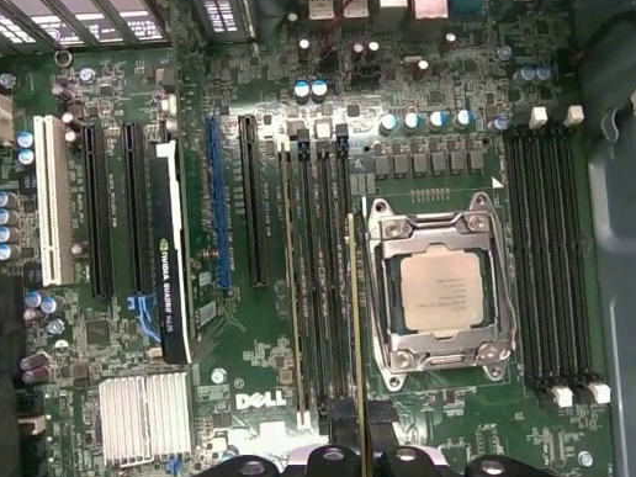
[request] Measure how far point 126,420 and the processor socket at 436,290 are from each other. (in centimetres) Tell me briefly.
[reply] 17 centimetres or so.
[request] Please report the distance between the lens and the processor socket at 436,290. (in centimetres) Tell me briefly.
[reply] Roughly 26 centimetres from the viewpoint.
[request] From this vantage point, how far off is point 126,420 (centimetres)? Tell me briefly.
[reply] About 25 centimetres from the camera.
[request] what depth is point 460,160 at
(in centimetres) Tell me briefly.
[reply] Estimated at 26 centimetres.
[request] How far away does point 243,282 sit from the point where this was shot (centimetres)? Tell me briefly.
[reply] 26 centimetres, roughly.
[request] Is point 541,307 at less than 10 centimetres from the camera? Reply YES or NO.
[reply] NO
